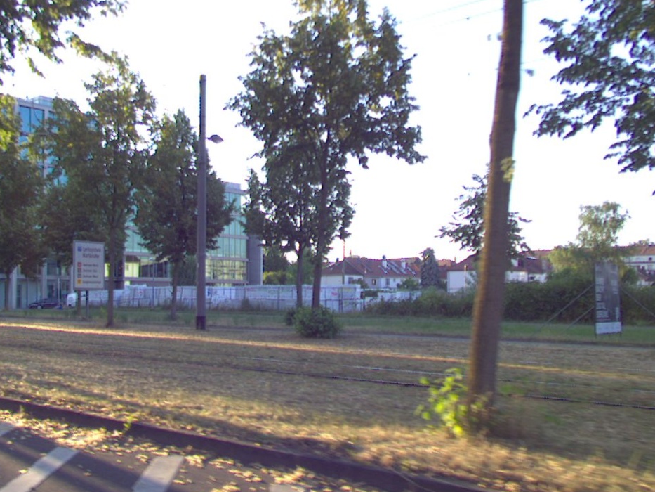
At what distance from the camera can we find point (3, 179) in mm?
31979

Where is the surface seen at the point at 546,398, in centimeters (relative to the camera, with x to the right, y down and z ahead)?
(275, 188, 916)

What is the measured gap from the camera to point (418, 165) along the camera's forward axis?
72.4 feet

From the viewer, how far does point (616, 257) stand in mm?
78008

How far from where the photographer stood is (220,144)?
2492cm

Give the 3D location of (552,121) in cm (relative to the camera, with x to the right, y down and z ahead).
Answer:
(483, -261, 1597)

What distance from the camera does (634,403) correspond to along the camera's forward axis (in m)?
8.60

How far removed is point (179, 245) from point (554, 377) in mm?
33130

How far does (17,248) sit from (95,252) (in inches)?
460

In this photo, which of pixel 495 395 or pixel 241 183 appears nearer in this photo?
pixel 495 395

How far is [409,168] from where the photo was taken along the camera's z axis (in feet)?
72.6

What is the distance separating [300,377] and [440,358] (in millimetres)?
4676

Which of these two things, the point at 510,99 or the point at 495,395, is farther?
the point at 495,395

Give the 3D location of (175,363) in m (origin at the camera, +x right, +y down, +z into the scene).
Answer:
(-2.92, 2.19, 13.19)

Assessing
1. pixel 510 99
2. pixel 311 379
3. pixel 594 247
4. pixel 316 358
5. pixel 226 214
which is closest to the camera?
pixel 510 99

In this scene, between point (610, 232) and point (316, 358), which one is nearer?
point (316, 358)

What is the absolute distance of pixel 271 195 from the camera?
119 feet

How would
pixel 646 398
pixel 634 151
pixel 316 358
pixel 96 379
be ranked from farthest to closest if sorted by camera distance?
pixel 634 151, pixel 316 358, pixel 96 379, pixel 646 398

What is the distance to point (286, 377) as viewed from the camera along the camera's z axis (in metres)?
11.0

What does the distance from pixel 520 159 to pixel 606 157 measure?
11.0 metres

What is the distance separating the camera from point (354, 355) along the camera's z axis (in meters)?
15.3

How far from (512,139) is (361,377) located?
5716 millimetres

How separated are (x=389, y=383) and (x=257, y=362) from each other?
12.8 ft
